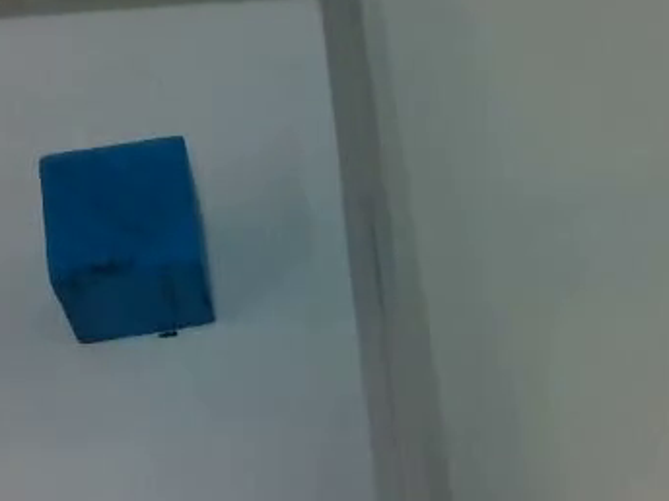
**Question:** Estimate the blue cube's real width, not how big it looks in the image. Give it in mm. No need to be exact. Write numbers in words.
**Answer:** fifty millimetres

**Question:** The blue cube is how far from the camera, in mm? No need to be exact. Write numbers in words.
**Answer:** three hundred ninety-one millimetres

